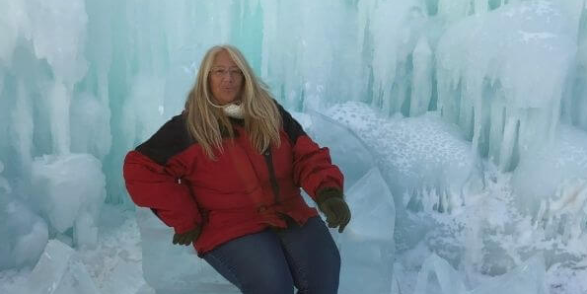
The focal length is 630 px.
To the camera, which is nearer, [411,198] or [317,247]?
[317,247]

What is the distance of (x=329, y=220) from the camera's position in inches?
83.0

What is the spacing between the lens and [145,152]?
216 cm

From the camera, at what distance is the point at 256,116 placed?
223 cm

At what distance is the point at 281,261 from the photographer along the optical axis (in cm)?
210

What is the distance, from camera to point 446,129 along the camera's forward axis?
3.53 meters

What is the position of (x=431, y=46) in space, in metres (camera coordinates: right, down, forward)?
(0.78, -0.56, 3.54)

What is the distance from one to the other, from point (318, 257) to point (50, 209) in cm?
181

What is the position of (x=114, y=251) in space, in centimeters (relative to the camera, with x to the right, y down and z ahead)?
(-97, 57, 341)

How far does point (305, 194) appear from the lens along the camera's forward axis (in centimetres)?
296

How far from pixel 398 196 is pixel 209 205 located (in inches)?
61.6

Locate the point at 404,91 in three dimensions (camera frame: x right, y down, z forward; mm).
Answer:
(646, -322, 3648)

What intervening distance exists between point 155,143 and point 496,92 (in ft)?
6.74

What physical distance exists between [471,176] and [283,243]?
1687 mm

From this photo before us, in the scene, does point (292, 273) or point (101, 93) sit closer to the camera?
point (292, 273)

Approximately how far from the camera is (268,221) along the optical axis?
7.12 feet

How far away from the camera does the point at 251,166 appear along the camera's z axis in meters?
2.21

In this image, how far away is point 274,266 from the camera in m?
2.06

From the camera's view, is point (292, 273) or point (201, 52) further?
point (201, 52)

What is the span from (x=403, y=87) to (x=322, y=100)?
19.1 inches

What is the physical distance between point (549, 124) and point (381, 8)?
111 cm
